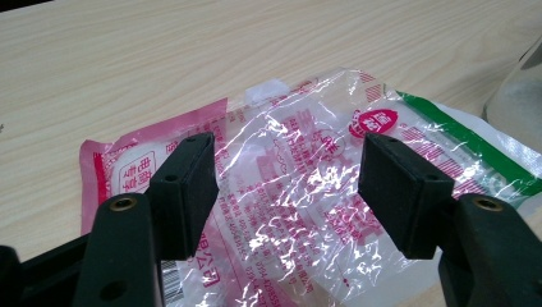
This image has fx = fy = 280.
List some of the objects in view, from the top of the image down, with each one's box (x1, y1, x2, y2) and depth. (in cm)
1. clear plastic container: [483, 37, 542, 152]; 18.8 cm
2. pink clear plastic bag: [81, 69, 525, 306]; 13.7 cm

